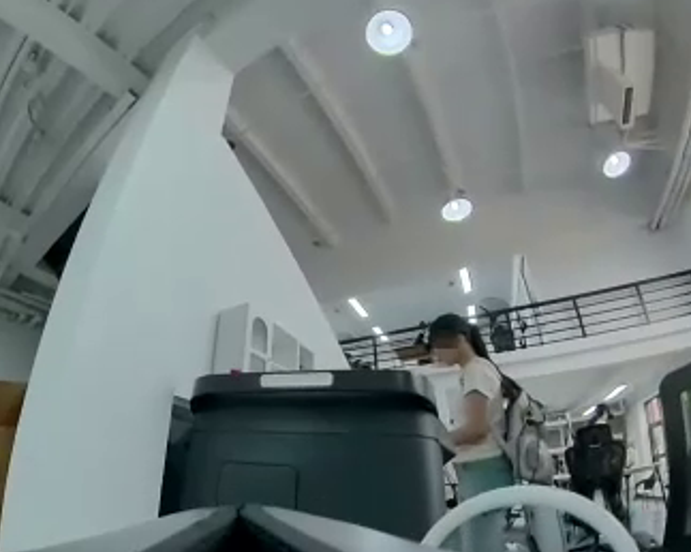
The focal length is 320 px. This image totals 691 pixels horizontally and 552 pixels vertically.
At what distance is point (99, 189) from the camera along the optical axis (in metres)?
0.714

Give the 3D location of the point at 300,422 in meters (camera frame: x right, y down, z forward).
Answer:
(-0.071, 0.261, 0.541)

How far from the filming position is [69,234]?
6.356 ft

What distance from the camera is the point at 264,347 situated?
6.757 ft

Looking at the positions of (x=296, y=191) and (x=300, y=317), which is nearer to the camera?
(x=300, y=317)

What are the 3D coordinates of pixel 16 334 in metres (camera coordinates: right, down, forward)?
(-3.590, 0.483, 2.346)

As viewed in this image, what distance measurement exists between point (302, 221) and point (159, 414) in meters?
6.890

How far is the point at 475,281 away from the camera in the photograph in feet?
23.881

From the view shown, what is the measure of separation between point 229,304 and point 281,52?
423.7 centimetres

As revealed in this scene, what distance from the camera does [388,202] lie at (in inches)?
280.02

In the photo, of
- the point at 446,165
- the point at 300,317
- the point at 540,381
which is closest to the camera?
the point at 300,317

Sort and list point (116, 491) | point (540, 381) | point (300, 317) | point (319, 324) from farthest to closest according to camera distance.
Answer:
point (540, 381) > point (319, 324) > point (300, 317) > point (116, 491)

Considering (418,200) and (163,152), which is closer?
(163,152)

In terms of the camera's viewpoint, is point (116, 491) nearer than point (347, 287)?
Yes

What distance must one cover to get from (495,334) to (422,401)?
660.9 centimetres

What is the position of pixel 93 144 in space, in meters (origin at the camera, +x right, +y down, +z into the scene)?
(-1.264, -0.786, 1.374)

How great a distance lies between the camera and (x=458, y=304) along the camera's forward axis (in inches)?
291.08

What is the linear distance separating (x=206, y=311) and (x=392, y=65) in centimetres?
482.6

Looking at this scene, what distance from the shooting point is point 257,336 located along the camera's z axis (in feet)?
6.675

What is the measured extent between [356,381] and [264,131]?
19.165 feet

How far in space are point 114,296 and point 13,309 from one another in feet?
11.396

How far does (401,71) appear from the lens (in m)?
4.979

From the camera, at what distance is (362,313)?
782.9 centimetres
